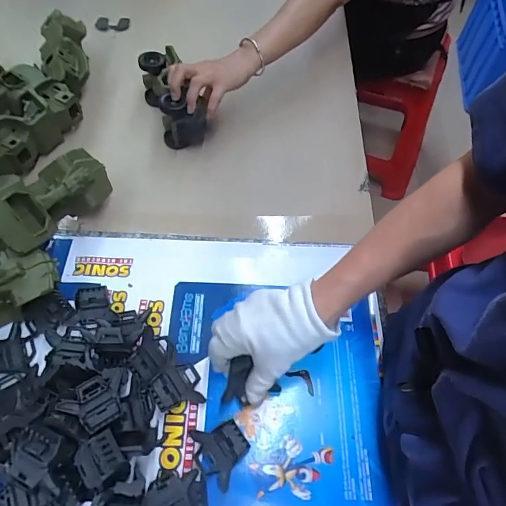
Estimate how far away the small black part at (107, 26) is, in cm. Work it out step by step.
Edge pixels: (94, 24), (129, 25)
Physical size ~ 7.3 cm
Size in pixels = sqrt((129 - 94)**2 + (25 - 24)**2) = 35 px
Focal length ~ 400 px
Depth = focal length * physical size / size in pixels = 400 * 7.3 / 35 = 83.4 cm
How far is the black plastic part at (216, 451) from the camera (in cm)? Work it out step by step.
Edge pixels: (190, 430), (228, 488)
Physical size ~ 7.4 cm
Size in pixels = sqrt((228 - 190)**2 + (488 - 430)**2) = 69 px
Depth = focal length * physical size / size in pixels = 400 * 7.4 / 69 = 42.9 cm
